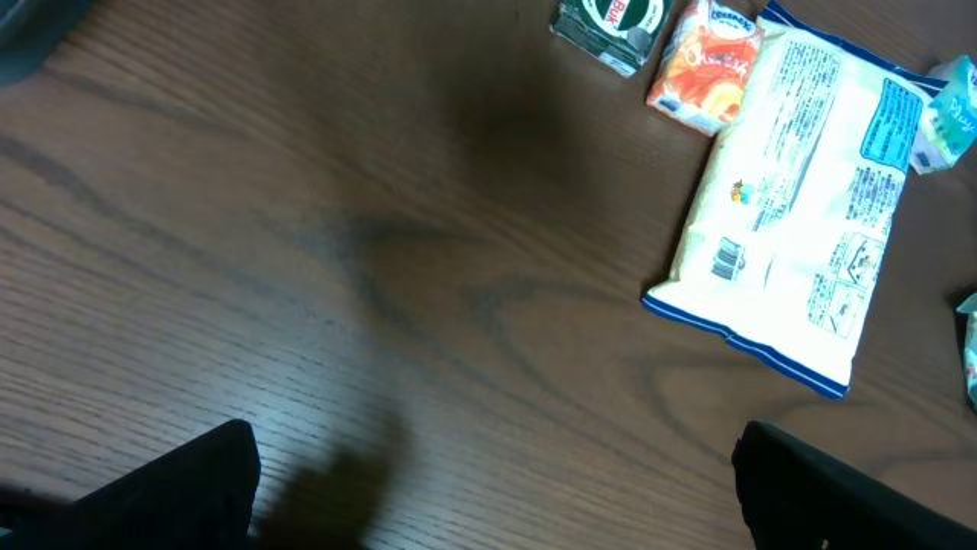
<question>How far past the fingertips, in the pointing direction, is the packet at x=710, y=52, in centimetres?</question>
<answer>~26.0 centimetres.</answer>
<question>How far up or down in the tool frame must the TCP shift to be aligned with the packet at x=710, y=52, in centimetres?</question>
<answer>6.3 centimetres up.</answer>
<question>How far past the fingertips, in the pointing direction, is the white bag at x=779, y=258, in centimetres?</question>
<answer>~19.9 centimetres.</answer>
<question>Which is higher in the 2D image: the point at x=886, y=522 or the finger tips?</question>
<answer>The finger tips.</answer>
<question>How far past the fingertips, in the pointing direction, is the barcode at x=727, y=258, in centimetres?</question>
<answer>~19.9 centimetres.</answer>
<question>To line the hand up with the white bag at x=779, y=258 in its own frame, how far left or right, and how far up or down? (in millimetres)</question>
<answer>173 millimetres to the right and 48 millimetres down.</answer>
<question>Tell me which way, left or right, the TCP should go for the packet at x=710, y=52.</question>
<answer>Right.</answer>
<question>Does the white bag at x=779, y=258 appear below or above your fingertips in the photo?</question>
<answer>Above.</answer>
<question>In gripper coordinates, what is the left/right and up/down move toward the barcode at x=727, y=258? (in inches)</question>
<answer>5.6 inches to the right and 1.9 inches down.</answer>
